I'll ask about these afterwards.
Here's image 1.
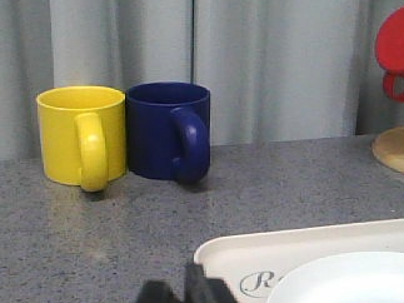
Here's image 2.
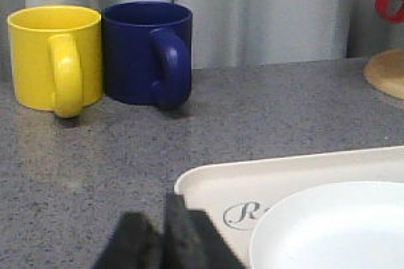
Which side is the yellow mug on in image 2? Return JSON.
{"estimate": "left"}
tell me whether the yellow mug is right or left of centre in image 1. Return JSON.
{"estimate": "left"}
